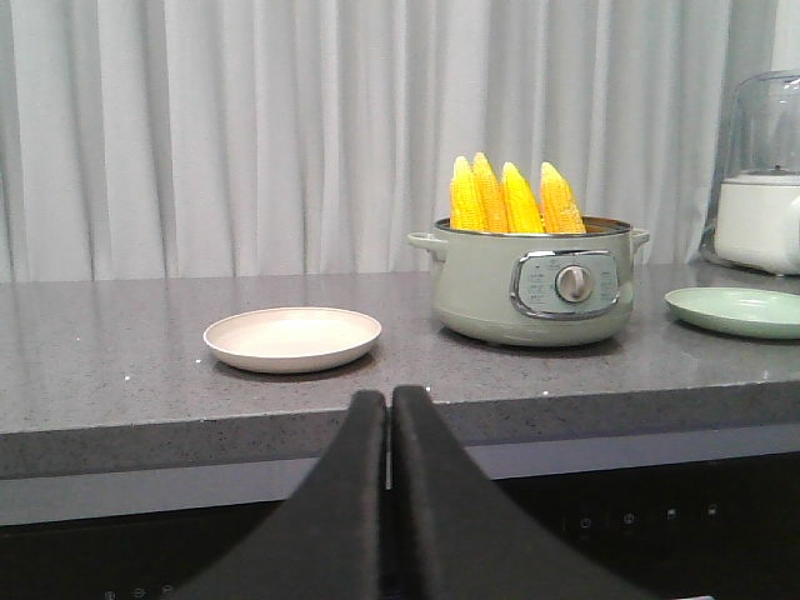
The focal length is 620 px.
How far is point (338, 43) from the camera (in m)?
1.082
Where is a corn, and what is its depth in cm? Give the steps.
Position in the image: (514, 196)
Opposite edges: (505, 202), (534, 195)
Span in the image = √((534 − 505)² + (202 − 195)²) = 30 px
Actual span ≈ 4.0 cm
Depth = focal length × actual span / span in the image = 620 × 4.0 / 30 = 82.7 cm
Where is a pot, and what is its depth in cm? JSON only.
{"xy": [533, 285], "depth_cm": 66.1}
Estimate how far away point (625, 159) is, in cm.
123.3
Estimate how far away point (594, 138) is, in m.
1.190
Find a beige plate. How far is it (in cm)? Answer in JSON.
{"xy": [293, 340], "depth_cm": 72.5}
